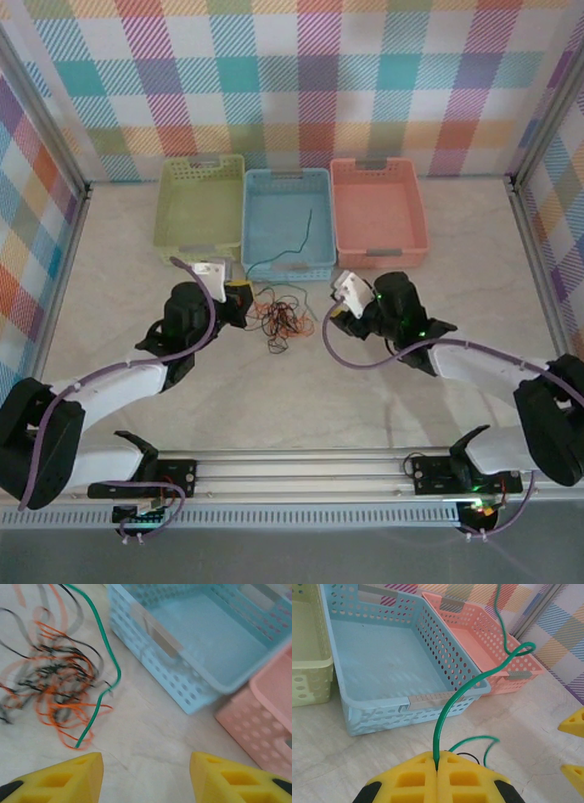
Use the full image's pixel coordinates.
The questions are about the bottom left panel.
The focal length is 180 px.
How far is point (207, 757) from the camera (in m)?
0.081
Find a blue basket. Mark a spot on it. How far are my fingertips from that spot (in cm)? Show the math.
Where the fingertips would meet: at (146, 761), depth ≈ 9.3 cm
Blue basket: at (196, 643), depth ≈ 32.2 cm
Forward = object depth − fingertip depth = 32.2 − 9.3 = 22.9 cm
Right of the fingertips ≈ 9.3 cm
Down from the fingertips ≈ -12.6 cm
Total distance = √(forward² + right² + down²) = √(22.9² + 9.3² + (-12.6)²) = 27.7 cm
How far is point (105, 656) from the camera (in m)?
0.261
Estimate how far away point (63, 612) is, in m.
0.284
